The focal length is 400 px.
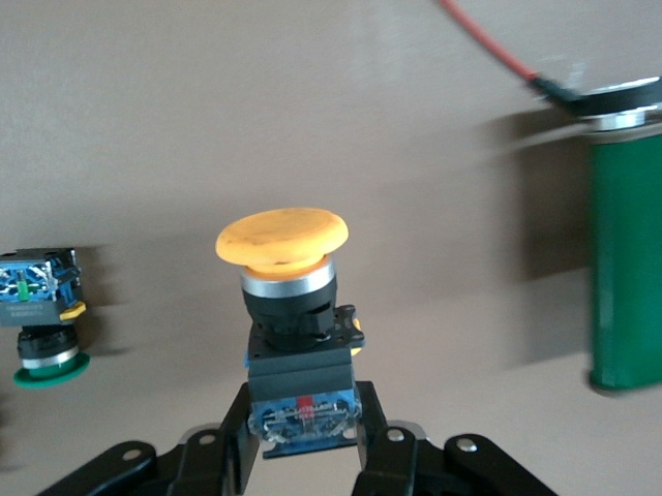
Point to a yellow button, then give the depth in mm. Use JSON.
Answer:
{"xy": [280, 236], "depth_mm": 112}

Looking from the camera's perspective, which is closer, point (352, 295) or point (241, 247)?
point (241, 247)

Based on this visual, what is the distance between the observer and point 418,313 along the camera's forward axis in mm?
285

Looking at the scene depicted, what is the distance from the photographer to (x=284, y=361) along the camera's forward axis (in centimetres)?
12.1

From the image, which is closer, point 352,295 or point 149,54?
point 149,54

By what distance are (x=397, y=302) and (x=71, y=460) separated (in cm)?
26.2

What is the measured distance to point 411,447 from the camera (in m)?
0.111

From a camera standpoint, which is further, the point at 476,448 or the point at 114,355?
the point at 114,355

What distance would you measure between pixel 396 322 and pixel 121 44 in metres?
0.238

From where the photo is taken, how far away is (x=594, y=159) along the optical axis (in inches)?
8.09

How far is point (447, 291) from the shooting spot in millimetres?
283

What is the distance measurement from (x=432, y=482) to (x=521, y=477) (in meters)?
0.022

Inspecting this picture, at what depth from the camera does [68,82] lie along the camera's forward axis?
21.7 cm

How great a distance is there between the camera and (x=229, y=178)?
0.243 meters

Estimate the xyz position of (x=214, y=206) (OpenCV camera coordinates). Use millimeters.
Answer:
(-74, -29, 246)

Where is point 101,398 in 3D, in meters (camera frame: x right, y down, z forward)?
(-0.162, 0.102, 0.277)

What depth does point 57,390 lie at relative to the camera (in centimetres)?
27.1

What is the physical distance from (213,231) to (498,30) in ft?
0.688
